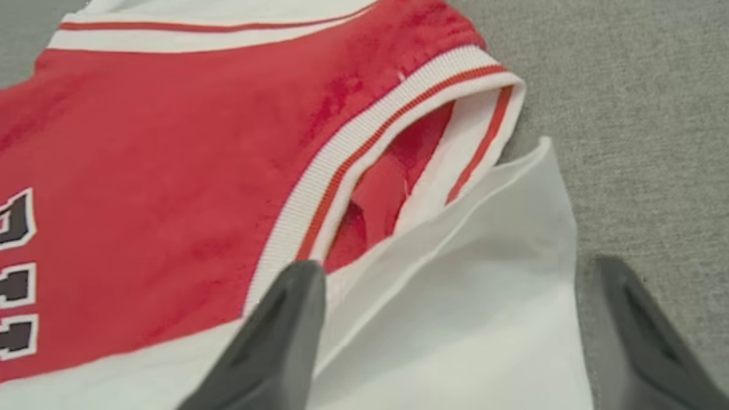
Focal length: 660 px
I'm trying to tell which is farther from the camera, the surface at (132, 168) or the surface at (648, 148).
the surface at (132, 168)

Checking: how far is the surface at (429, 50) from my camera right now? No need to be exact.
200 millimetres

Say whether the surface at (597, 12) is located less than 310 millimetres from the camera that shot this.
yes

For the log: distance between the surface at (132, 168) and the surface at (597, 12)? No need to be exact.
164 millimetres

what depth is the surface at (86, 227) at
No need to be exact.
212 millimetres

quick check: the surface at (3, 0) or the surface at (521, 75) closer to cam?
the surface at (521, 75)

